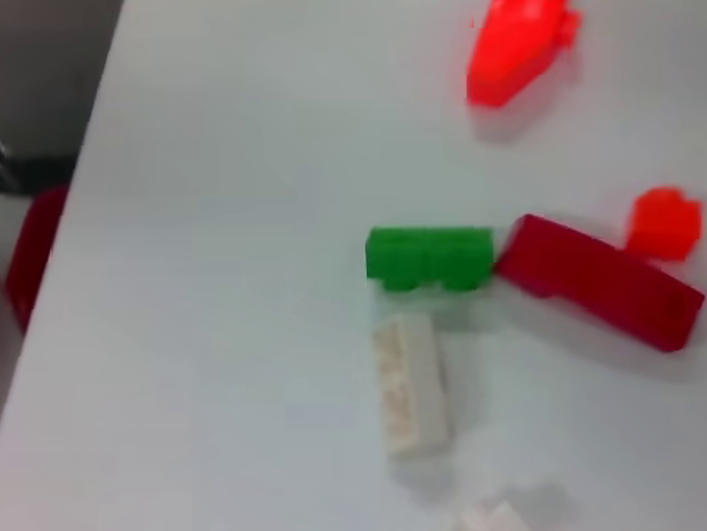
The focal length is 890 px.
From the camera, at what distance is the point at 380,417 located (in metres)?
0.216

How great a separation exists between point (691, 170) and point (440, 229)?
6.7 centimetres

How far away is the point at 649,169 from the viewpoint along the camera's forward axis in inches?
9.07

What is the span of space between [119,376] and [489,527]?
3.93 inches

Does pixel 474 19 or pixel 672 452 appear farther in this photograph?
pixel 474 19

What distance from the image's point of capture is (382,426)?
21.5 centimetres

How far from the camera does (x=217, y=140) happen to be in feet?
0.815

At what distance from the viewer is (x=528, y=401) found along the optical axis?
0.702ft

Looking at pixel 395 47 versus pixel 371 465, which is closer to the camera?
pixel 371 465

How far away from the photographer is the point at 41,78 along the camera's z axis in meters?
0.846

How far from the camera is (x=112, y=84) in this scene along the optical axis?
0.259 m

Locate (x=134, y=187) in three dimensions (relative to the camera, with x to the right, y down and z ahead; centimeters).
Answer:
(-6.0, -2.1, 24.6)

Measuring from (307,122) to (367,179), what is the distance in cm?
2.5

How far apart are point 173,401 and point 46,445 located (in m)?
0.033

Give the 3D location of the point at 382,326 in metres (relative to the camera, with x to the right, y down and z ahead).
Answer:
(0.007, 0.015, 0.220)

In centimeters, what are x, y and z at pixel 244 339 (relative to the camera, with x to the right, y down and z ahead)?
(-2.8, 1.9, 22.8)

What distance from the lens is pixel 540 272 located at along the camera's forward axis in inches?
8.45

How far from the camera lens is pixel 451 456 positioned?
0.694 feet

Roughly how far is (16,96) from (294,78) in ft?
2.288

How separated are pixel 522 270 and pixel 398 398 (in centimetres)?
4.3

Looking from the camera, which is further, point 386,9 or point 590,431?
point 386,9
